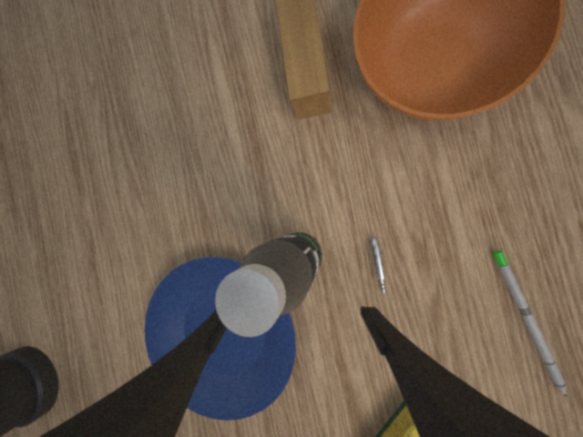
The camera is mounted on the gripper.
how much the gripper must go left-right, up-down and front-back for touching the block seen at 303,57, in meters? -> Head 0.005 m to the right, 0.172 m up and 0.087 m forward.
how much the gripper must go left-right, up-down and front-back for touching the plate seen at 236,359, in meters? -> Head 0.063 m to the left, 0.110 m down and 0.111 m forward.
how much the gripper must go left-right, up-down and front-back for touching pixel 491,367, in meters? -> Head 0.170 m to the right, 0.089 m down and 0.076 m forward.
how much the gripper must go left-right, up-down and front-back for touching the bowl seen at 453,52, in meters? -> Head 0.136 m to the right, 0.184 m up and 0.107 m forward.
how much the gripper must go left-right, up-down and front-back for touching the pen seen at 529,321, in meters? -> Head 0.192 m to the right, 0.043 m down and 0.070 m forward.
how much the gripper must go left-right, up-down and front-back for touching pixel 166,316, in meters? -> Head 0.139 m to the left, 0.069 m down and 0.121 m forward.
Must the jaws be moved left so they line up with the bottle seen at 262,289? Write 1 for yes and 0 for no. -> 1
